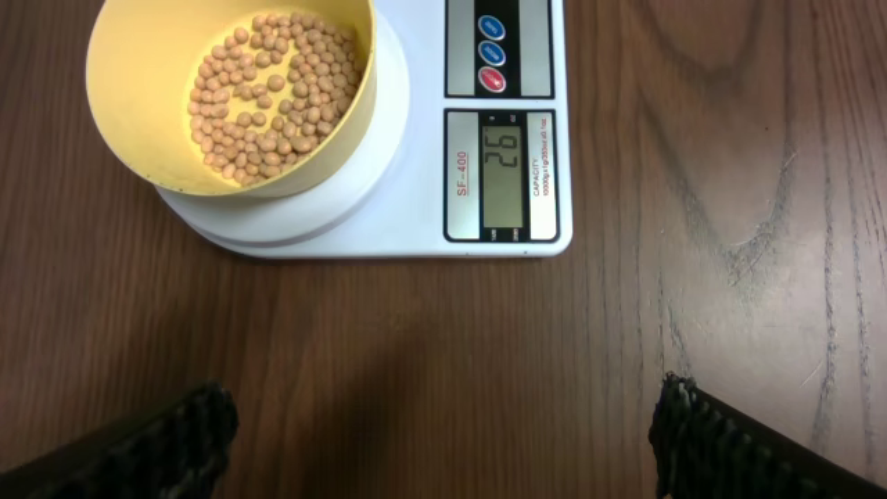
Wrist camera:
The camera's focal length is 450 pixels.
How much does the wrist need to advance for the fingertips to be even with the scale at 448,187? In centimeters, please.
14 centimeters
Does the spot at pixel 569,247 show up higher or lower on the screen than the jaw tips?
Higher
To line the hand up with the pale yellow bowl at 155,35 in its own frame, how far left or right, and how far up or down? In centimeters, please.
Left: 13 centimeters; up: 7 centimeters
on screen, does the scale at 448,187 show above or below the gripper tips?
Above
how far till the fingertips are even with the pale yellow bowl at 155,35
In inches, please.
6 inches
